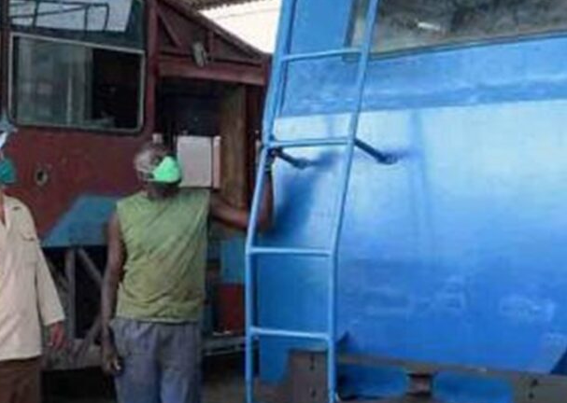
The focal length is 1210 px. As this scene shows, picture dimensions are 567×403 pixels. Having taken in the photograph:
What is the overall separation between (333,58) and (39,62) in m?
2.54

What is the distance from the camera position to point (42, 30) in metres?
6.95

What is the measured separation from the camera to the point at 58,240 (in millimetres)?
7087

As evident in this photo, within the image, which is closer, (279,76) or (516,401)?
(516,401)

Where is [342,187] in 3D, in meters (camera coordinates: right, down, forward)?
(0.22, -0.05, 4.54)

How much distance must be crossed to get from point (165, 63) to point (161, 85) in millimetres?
242

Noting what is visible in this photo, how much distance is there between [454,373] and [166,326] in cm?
116

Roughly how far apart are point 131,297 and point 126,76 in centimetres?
293

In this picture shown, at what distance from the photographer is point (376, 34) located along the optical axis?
16.2 ft

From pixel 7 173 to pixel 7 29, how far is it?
84.0 inches

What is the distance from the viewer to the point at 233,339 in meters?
8.09

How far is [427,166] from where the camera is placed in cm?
455

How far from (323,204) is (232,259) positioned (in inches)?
134

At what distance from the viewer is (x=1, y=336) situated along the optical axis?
4.80m

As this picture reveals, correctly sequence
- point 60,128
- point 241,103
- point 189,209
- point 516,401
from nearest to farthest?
point 516,401 → point 189,209 → point 60,128 → point 241,103

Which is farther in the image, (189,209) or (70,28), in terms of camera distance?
(70,28)

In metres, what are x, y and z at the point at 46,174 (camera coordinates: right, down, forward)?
(-1.38, -0.15, 7.00)

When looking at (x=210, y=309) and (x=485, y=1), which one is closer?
(x=485, y=1)

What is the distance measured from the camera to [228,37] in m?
8.30

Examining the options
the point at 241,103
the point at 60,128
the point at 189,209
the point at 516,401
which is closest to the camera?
the point at 516,401

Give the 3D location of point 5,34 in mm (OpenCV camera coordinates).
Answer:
(-1568, -946, 6772)

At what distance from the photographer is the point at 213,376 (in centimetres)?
939

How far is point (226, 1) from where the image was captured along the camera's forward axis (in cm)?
1928
